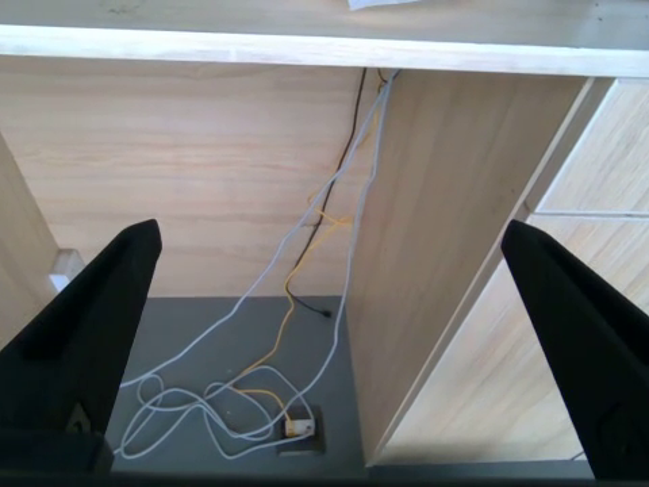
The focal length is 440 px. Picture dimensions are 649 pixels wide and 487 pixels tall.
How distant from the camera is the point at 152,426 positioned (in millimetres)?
1084

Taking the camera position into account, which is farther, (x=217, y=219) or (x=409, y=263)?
(x=217, y=219)

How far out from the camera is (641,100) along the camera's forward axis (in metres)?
0.294

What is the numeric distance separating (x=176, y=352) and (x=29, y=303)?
37.8cm

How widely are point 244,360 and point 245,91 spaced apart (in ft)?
2.273

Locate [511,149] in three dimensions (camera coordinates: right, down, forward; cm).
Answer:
(19.0, -9.4, 47.4)

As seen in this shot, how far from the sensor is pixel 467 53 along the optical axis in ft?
0.842

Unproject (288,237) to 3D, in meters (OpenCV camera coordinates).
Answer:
(-0.089, -0.012, 1.155)

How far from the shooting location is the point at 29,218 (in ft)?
3.214

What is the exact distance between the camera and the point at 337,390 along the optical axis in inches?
46.22

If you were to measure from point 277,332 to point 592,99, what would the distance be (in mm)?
1054

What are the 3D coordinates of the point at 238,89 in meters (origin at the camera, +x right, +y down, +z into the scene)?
(-0.161, -0.288, 0.862)

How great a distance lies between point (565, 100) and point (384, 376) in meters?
0.653

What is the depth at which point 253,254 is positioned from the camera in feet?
3.942

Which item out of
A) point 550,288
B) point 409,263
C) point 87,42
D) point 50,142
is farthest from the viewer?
point 50,142

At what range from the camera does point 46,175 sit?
3.187ft

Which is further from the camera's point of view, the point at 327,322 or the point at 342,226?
the point at 327,322

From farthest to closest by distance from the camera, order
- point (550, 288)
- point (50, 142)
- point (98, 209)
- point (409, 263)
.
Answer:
point (98, 209) > point (50, 142) > point (409, 263) > point (550, 288)

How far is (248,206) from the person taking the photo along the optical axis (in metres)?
1.076

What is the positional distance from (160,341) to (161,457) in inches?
11.81

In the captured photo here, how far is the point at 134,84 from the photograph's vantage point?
84.0 cm

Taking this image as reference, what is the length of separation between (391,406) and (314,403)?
1.094 feet
